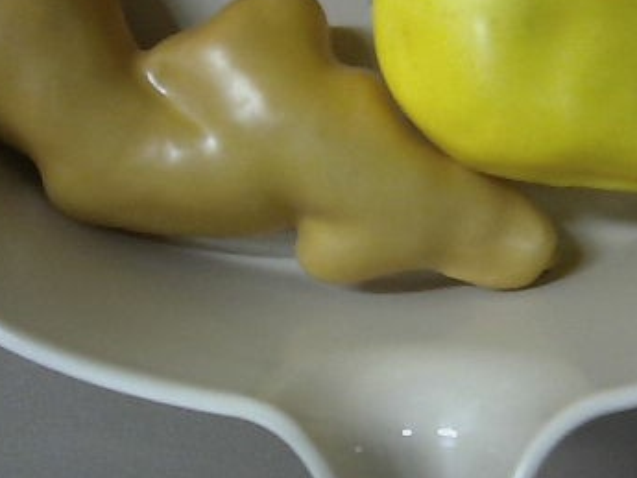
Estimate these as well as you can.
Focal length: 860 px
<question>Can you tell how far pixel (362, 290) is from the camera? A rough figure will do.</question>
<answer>179 millimeters</answer>
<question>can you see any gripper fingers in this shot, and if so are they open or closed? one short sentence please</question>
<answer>no gripper fingers are visible, so i can't tell if it's open or closed.</answer>
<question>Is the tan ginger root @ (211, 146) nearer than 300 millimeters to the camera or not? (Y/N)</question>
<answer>Y</answer>
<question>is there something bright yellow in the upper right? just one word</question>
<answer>yes</answer>
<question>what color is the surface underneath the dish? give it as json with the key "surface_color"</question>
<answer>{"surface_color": "gray"}</answer>
